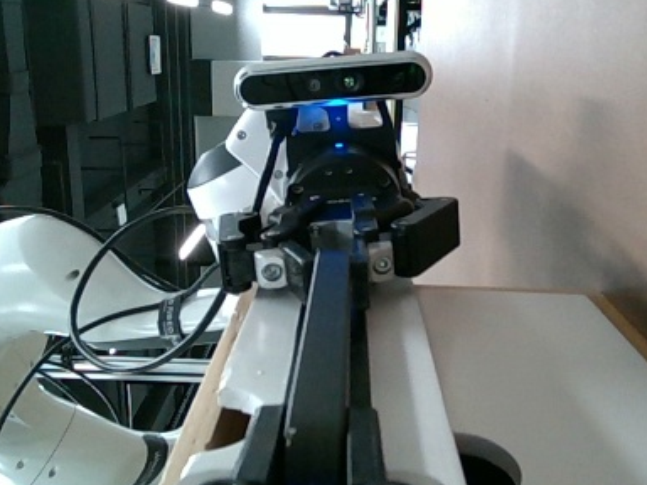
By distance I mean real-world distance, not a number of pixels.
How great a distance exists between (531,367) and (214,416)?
5.32 inches

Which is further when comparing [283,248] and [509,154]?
[509,154]

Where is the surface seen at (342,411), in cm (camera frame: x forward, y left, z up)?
(15.3, -0.5, -3.9)

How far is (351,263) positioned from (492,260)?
427 mm

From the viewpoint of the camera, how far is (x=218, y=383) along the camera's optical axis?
10.48 inches

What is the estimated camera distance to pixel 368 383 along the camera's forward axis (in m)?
0.207

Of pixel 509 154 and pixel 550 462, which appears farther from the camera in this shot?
pixel 509 154

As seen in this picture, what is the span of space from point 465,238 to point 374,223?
0.523 metres

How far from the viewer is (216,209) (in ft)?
1.471

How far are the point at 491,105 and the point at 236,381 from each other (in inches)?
20.65

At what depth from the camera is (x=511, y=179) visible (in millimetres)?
594

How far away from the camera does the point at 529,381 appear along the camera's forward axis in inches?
10.58

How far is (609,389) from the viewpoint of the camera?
262 millimetres

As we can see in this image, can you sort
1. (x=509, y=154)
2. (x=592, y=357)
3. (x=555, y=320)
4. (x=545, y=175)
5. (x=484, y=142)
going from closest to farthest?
1. (x=592, y=357)
2. (x=555, y=320)
3. (x=545, y=175)
4. (x=509, y=154)
5. (x=484, y=142)

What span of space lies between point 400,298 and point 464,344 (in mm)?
44

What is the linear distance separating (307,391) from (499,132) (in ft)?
1.757

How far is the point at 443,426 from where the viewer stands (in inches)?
7.60

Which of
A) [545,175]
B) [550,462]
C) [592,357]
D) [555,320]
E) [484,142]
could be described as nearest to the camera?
[550,462]

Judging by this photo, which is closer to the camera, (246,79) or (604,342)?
(604,342)

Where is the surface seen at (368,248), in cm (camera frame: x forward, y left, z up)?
(29.5, -2.0, -0.2)

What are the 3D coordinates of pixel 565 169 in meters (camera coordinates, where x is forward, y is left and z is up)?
(0.446, -0.170, 0.052)

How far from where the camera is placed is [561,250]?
45.3cm

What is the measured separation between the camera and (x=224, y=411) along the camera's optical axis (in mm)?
244
